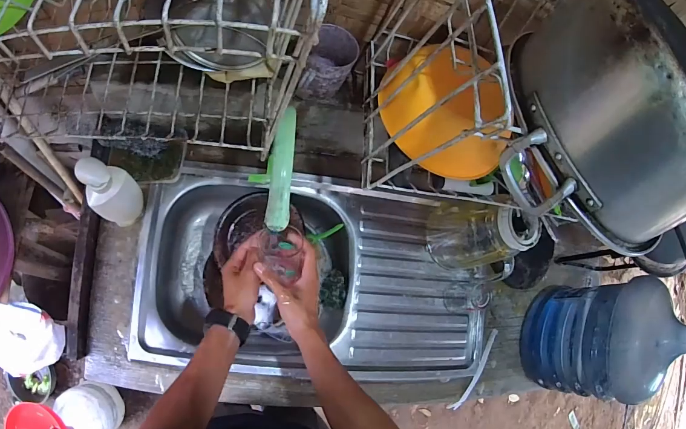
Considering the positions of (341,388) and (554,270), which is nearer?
(341,388)

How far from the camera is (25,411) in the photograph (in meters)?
0.70

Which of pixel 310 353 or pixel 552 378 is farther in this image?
pixel 552 378

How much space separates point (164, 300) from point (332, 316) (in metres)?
0.34

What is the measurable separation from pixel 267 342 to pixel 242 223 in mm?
254

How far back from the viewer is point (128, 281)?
0.61m

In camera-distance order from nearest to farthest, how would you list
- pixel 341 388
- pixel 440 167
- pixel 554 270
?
pixel 341 388, pixel 440 167, pixel 554 270

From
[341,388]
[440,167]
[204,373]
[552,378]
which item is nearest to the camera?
[204,373]

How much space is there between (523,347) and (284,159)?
0.75m

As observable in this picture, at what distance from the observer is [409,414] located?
5.107 feet

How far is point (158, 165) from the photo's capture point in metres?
0.65

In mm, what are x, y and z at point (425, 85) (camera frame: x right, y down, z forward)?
(107, -160, 440)

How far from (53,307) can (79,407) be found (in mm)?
389

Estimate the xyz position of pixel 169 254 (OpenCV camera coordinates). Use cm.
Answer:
(-35.3, 8.1, 70.0)

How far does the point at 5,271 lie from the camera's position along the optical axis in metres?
0.69

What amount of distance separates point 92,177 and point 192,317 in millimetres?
408

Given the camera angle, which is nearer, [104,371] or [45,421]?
[104,371]

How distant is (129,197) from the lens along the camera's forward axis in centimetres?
54.3

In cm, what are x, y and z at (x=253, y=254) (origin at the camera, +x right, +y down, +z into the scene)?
(-13.5, 6.0, 55.3)

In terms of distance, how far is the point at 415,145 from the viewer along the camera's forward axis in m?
0.48

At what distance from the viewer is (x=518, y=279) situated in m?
0.82

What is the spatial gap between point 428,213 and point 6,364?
1400mm

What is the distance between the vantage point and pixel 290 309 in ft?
1.67
